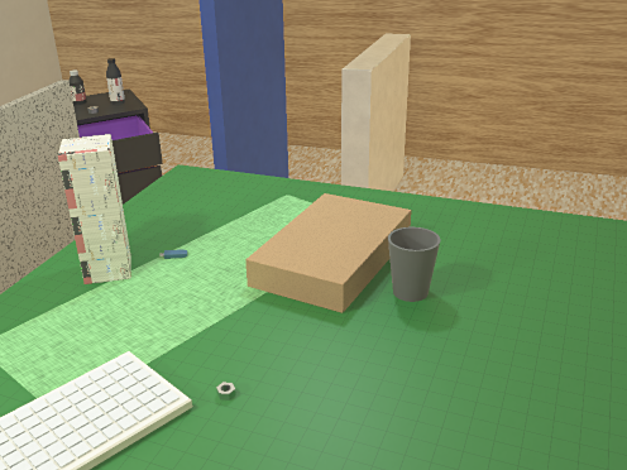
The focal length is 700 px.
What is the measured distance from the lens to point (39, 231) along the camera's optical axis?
56.34 inches

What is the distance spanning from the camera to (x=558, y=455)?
2.364 feet

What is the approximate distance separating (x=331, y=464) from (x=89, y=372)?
31.5 cm

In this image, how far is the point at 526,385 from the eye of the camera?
0.815m

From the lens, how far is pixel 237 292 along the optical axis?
0.996 m

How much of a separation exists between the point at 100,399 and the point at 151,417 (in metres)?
0.068

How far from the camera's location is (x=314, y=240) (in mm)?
1033

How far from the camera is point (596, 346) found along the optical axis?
2.886 ft

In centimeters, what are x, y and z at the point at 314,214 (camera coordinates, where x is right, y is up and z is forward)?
(0.0, 3.3, 111.2)

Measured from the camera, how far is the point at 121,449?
719mm

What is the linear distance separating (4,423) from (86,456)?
0.114 m

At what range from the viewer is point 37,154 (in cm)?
139.3

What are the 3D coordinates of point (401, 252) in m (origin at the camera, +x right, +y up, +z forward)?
(0.114, -0.023, 0.930)

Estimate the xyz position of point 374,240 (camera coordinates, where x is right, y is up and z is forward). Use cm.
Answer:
(8.8, -0.9, 103.0)

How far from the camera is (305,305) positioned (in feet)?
3.169
